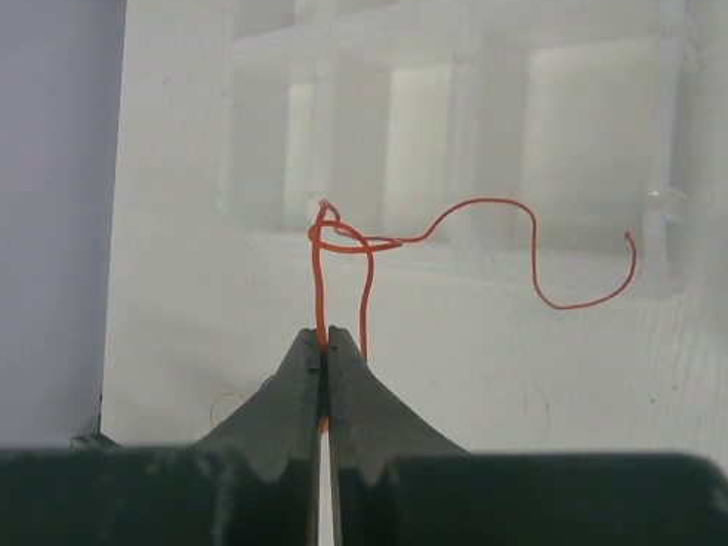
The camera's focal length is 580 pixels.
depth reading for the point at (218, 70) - 63.9 cm
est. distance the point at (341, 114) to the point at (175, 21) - 36.5 cm
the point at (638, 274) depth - 37.5 cm
